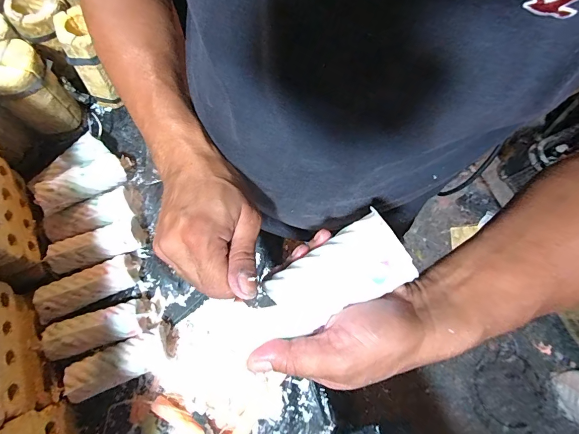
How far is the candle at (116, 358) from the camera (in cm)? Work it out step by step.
Edge pixels: (63, 390), (166, 343)
Physical span ≈ 16.3 cm
Apparent span = √((166 - 63)² + (390 - 343)²) = 113 px
Focal length ≈ 330 px
Depth = focal length · physical span / apparent span = 330 · 16.3 / 113 = 47.6 cm
